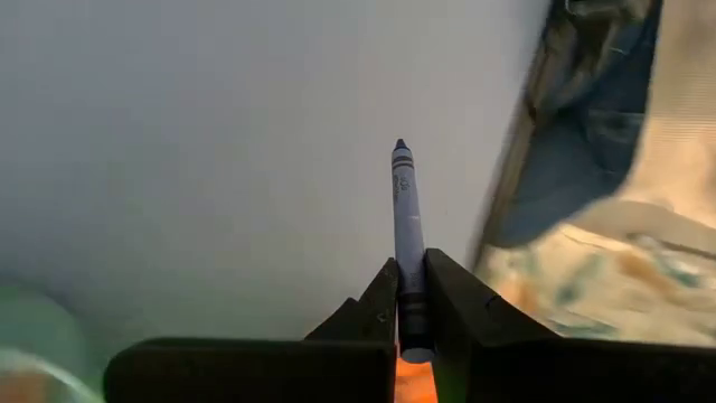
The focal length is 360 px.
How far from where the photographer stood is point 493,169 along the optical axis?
0.277m

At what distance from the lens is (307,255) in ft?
0.664

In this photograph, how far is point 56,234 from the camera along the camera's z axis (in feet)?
0.450

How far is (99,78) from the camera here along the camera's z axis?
13.3 centimetres

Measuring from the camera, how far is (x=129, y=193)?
0.483 feet

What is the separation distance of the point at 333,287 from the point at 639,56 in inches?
23.52

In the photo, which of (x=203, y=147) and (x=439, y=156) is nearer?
(x=203, y=147)

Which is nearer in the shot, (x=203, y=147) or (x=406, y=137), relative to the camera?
(x=203, y=147)

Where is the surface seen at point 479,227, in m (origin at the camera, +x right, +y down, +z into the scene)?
(0.093, 0.018, 0.284)

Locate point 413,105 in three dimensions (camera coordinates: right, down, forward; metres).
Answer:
(0.031, -0.060, 0.218)

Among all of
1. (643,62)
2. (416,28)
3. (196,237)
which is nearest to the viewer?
(196,237)

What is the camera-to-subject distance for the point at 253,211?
0.179 metres

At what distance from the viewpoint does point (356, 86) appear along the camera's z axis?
0.193 metres

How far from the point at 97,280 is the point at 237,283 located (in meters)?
0.059

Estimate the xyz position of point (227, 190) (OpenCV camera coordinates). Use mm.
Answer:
(-62, -7, 169)

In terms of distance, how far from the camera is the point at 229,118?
6.37 inches

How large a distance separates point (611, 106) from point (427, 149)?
44.9 centimetres

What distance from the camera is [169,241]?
0.160 metres

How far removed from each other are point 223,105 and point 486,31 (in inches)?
6.98

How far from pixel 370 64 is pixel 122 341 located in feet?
0.590

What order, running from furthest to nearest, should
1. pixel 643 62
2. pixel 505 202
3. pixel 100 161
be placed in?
pixel 643 62, pixel 505 202, pixel 100 161
